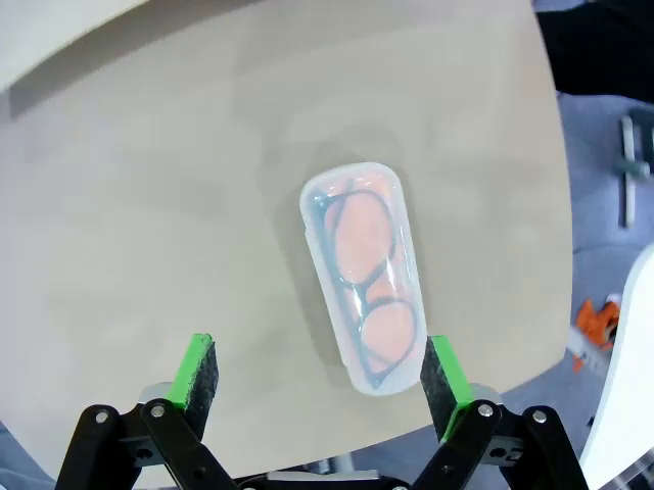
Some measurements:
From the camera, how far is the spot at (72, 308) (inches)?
9.1 inches
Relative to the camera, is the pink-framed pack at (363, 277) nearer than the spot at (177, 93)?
no
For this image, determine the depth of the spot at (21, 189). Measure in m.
0.196 meters
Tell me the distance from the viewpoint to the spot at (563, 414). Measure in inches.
66.6 inches
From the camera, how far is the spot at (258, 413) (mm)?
281 millimeters
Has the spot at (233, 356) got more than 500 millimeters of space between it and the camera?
no
